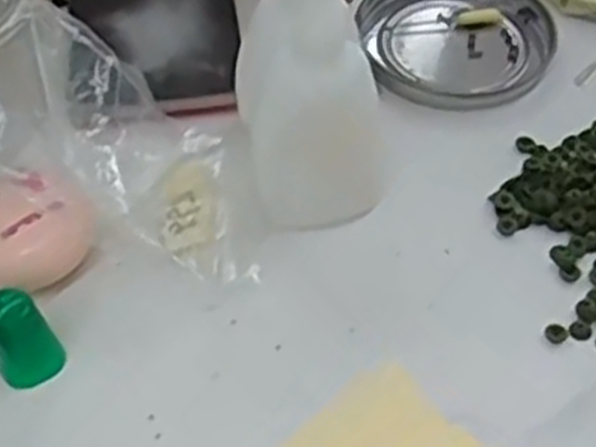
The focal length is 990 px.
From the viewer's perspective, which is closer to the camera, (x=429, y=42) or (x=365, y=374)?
(x=365, y=374)

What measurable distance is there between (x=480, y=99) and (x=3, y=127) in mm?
179

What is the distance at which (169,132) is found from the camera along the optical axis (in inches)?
14.29

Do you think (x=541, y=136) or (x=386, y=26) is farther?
(x=386, y=26)

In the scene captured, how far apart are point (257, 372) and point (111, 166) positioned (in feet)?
0.28

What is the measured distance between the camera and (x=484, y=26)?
0.42 meters

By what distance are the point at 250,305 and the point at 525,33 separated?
0.586 feet

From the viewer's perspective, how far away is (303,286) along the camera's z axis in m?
0.33

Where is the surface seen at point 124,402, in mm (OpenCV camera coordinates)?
(-53, 55, 302)

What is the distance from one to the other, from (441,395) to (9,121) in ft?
0.54

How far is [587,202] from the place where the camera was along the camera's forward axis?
34.5 centimetres

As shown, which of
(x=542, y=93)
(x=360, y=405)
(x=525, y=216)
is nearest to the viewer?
(x=360, y=405)

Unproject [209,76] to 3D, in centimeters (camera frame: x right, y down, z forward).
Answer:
(-3.4, -5.6, 38.7)

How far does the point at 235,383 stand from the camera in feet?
1.00

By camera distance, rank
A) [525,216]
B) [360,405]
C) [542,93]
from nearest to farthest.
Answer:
[360,405] < [525,216] < [542,93]

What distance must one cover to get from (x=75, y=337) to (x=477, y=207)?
147 millimetres

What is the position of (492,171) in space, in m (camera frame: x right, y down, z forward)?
(0.071, -0.019, 0.365)

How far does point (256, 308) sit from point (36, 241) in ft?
0.24

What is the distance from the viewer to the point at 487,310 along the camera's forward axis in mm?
322

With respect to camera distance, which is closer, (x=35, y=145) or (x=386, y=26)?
(x=35, y=145)

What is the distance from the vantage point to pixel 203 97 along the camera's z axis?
0.38 meters

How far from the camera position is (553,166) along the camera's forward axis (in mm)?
362

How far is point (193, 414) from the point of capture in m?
0.30
